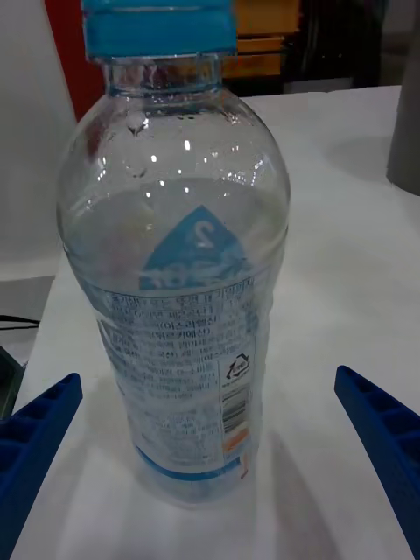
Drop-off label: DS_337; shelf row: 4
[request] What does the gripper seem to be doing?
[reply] Reaching to grasp the item ahead
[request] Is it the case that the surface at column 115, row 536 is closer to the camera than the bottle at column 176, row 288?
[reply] no
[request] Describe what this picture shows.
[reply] A clear plastic bottle with a blue cap stands on a white surface between two blue gripper fingers, with a grey object at the right edge and some red and yellow things in the background.
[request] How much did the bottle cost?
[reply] Can't tell from the photo
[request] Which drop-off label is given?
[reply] The drop-off label given is DS_337.
